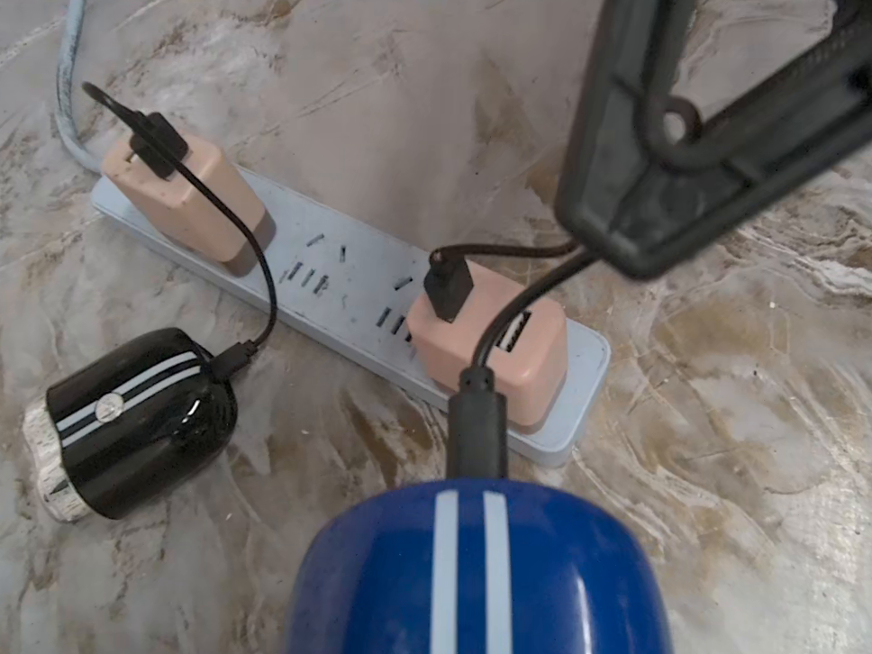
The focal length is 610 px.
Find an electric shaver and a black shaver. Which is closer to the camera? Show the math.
Electric shaver: at (477, 640), depth ≈ 7.2 cm
Black shaver: at (132, 417), depth ≈ 21.3 cm
Compare the depths: 7.2 < 21.3
Closer: electric shaver
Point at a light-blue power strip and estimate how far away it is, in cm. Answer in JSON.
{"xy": [343, 267], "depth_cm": 22.9}
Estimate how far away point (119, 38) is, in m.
0.34
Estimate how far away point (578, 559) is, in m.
0.08
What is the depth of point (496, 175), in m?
0.27
